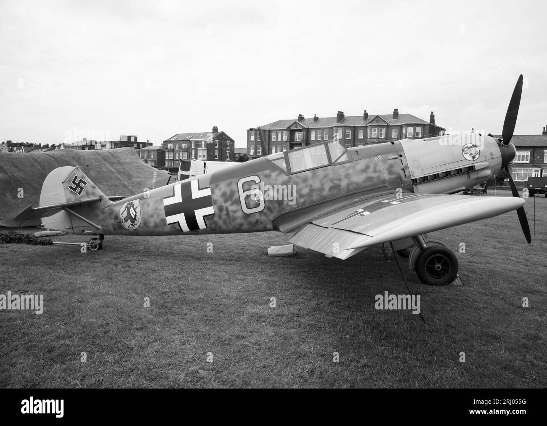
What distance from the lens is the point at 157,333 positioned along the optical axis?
12.6 feet

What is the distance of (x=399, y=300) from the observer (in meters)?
4.73

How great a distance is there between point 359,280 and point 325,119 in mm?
62725

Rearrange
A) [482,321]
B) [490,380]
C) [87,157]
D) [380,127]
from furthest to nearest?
1. [380,127]
2. [87,157]
3. [482,321]
4. [490,380]

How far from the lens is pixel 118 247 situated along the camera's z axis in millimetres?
7879

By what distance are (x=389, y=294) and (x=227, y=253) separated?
3.70 metres

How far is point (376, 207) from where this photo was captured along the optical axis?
535 centimetres

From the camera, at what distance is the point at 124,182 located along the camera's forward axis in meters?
12.8

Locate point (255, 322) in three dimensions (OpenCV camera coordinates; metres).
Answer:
(-0.22, 1.30, 4.18)

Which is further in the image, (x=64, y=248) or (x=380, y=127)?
(x=380, y=127)

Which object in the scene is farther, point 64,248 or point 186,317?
point 64,248

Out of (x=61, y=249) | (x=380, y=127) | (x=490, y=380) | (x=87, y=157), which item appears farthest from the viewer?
(x=380, y=127)

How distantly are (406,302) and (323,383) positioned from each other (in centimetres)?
219

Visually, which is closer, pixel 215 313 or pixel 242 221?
pixel 215 313

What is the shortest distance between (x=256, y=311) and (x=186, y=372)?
1.50 m

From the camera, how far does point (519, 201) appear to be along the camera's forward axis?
3.63m

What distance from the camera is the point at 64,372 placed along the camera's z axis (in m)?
3.07

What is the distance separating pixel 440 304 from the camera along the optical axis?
15.4ft

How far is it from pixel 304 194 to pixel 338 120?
5840cm

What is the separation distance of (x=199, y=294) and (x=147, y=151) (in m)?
77.4

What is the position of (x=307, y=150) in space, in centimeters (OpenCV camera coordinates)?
(62, -115, 644)

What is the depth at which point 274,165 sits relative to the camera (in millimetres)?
6414

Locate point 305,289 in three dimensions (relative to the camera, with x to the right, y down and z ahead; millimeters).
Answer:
(486, 1169, 5367)
